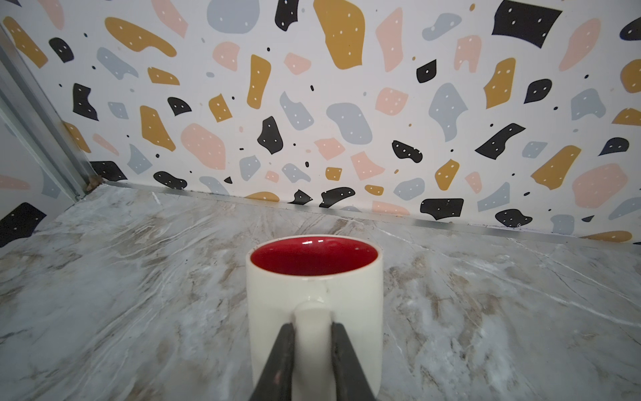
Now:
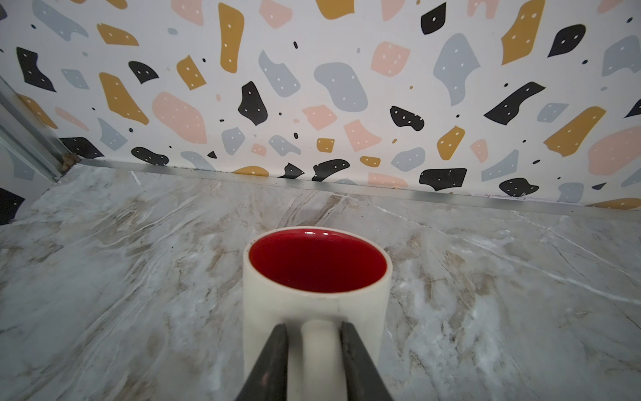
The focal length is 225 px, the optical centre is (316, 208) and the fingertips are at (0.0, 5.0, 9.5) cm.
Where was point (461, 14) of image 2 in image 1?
[449, 68]
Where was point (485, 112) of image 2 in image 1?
[476, 147]
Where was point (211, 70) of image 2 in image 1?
[238, 106]
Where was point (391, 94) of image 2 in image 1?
[393, 130]
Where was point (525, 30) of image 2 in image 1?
[502, 82]
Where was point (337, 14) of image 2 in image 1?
[347, 65]
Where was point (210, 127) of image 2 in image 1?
[230, 155]
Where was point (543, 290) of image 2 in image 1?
[548, 312]
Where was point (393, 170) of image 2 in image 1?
[395, 198]
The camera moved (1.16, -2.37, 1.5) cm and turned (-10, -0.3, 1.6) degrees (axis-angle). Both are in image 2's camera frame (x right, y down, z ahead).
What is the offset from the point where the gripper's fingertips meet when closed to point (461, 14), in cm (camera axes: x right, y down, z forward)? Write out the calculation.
Match in image 1: (449, 68)
Lens distortion: small
Without the rotation = (449, 68) rotated by (10, 0.3, -1.6) degrees = (465, 1)
Shift in y = 1 − 14 = -13 px
Pixels from centre = 1 − 208 = -207 px
Depth = (focal length × move down − pixels from centre × move ahead) / shift = (225 × (-2.37) − (-207) × 1.5) / (-13) = (-533.25 − (-310.5)) / (-13) = -222.75 / (-13) = 17.1 cm
Right of the camera ≈ 10.9 cm
Down from the camera ≈ -13.8 cm
Offset = (right, down, depth) − fingertips = (10.9, -13.8, 17.1) − (0.0, 5.0, 9.5) = (10.9, -18.8, 7.6) cm
Between the fingers? no
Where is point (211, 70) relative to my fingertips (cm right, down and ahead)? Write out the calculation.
Match in image 1: (238, 106)
Lens distortion: small
Without the rotation = (238, 106) rotated by (10, 0.3, -1.6) degrees = (228, 57)
Shift in x = 228 − 211 = 17 px
Pixels from centre = 228 − 316 = -88 px
Depth = (focal length × move right − pixels from centre × move ahead) / shift = (225 × 1.16 − (-88) × 1.5) / 17 = (261 − (-132)) / 17 = 393 / 17 = 23.1 cm
Right of the camera ≈ -10.9 cm
Down from the camera ≈ -13.3 cm
Offset = (right, down, depth) − fingertips = (-10.9, -13.3, 23.1) − (0.0, 5.0, 9.5) = (-10.9, -18.3, 13.6) cm
Between the fingers? no
